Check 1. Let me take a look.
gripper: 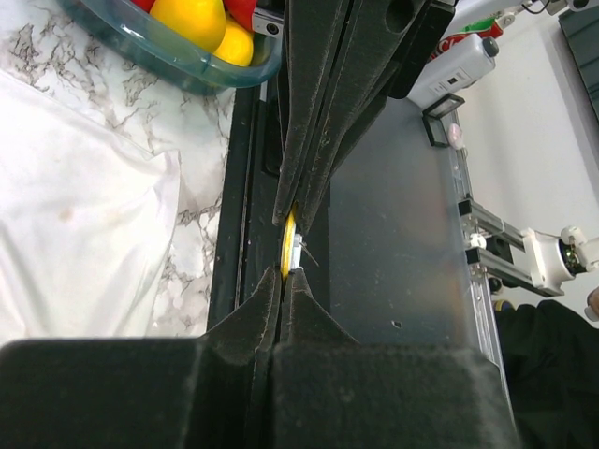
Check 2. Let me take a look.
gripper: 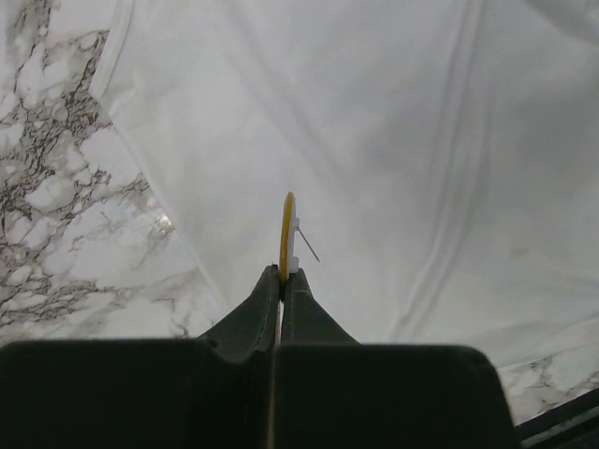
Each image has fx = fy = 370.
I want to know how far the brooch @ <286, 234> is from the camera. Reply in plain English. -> 12.9 cm, roughly.
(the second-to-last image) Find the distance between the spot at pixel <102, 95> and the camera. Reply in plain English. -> Depth: 35.2 cm.
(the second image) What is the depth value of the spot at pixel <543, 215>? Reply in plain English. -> I'd say 25.1 cm.
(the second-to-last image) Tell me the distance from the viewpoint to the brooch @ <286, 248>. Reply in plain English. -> Maybe 14.0 cm.
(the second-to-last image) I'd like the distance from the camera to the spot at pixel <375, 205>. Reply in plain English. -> Estimated at 59.1 cm.
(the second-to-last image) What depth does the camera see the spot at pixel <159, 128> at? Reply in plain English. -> It's about 38.2 cm away.
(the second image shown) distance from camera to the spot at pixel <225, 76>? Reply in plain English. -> It's about 23.8 cm away.
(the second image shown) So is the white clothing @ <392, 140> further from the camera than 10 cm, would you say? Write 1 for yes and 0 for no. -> 1
